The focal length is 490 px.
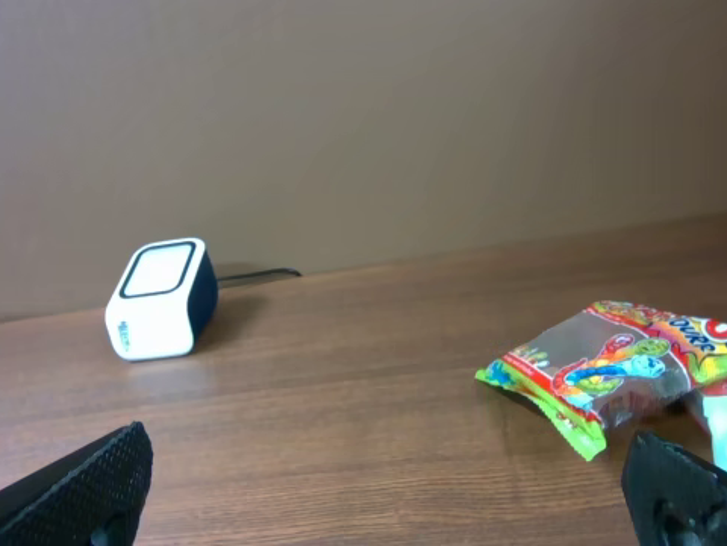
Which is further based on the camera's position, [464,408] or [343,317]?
[343,317]

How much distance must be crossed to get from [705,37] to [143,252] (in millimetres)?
674

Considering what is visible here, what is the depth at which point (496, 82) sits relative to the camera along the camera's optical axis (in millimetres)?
546

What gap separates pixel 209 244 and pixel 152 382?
0.212 meters

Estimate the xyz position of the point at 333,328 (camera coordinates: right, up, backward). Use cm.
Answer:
(-3.0, -5.8, -51.8)

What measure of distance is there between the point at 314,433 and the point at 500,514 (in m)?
0.153

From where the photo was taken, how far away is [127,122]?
57.6 cm

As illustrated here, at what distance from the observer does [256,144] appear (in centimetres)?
58.5

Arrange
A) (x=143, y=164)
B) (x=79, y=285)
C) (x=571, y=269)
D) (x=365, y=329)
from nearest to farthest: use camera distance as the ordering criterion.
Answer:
(x=365, y=329)
(x=571, y=269)
(x=143, y=164)
(x=79, y=285)

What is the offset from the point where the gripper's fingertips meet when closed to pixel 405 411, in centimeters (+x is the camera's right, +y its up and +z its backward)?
(2.8, -7.4, -28.9)

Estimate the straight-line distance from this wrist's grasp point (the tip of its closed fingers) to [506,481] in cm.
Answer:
24.8

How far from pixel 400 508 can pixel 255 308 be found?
341mm

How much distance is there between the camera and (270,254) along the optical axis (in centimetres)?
64.6

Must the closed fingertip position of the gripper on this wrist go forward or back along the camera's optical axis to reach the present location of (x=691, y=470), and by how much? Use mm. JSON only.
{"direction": "back", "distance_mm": 22}

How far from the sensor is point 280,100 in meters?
0.562

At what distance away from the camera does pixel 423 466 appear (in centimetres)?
33.1

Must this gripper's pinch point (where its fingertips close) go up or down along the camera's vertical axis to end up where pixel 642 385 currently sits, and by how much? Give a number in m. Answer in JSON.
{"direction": "down", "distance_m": 0.033}

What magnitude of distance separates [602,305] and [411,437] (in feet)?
0.603

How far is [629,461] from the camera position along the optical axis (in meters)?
0.091

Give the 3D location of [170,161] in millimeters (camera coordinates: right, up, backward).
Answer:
(-229, 133, -596)

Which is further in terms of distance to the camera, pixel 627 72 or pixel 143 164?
pixel 143 164

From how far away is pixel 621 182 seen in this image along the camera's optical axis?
593mm

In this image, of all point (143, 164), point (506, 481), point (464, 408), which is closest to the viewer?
point (506, 481)

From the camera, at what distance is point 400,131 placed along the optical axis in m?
0.573

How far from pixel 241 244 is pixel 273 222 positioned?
0.054 metres

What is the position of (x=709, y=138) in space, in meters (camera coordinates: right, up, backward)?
(0.418, 0.162, -0.568)
